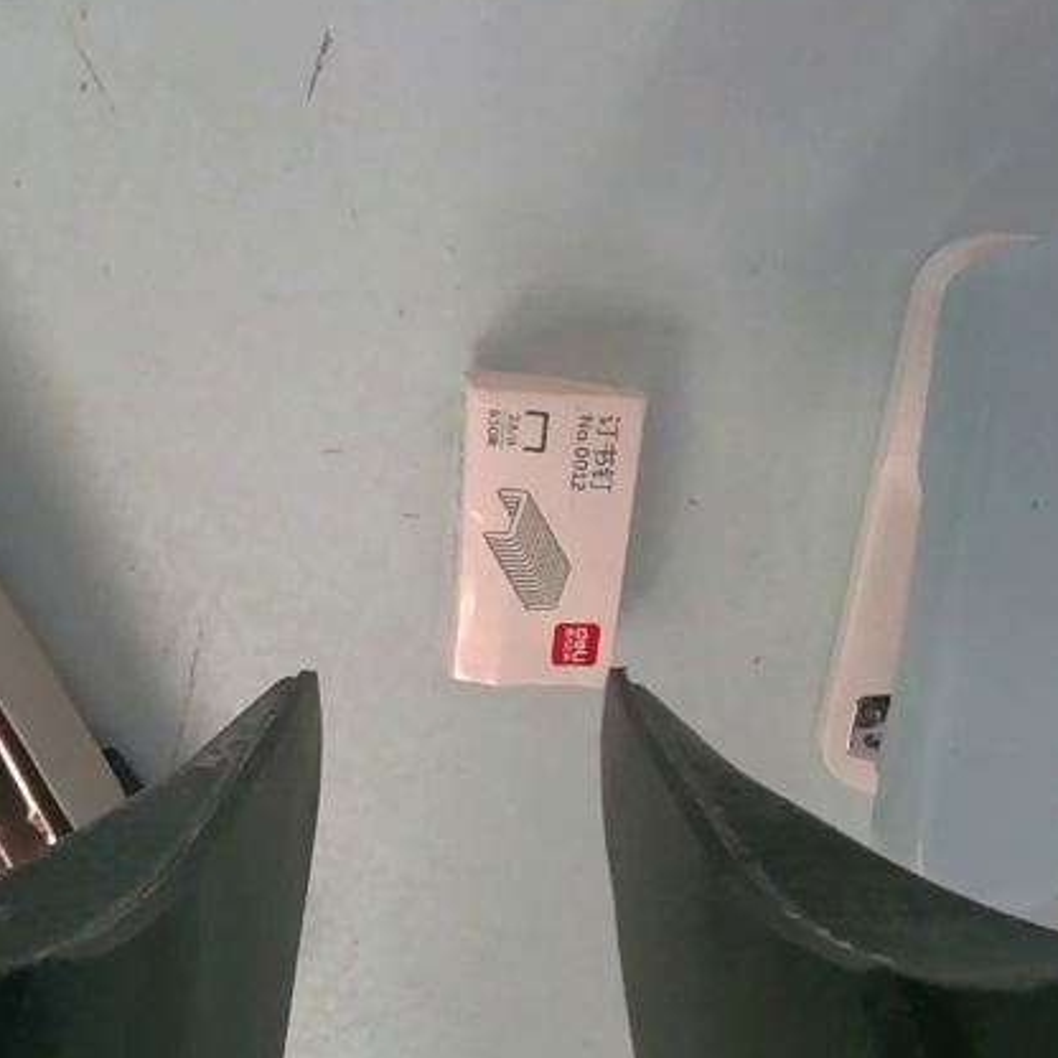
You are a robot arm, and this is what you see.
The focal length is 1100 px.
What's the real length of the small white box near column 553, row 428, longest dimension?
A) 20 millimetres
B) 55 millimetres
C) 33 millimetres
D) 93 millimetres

B

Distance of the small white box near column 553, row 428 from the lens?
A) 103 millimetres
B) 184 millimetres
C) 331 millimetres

B

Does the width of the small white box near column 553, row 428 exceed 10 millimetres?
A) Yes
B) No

A

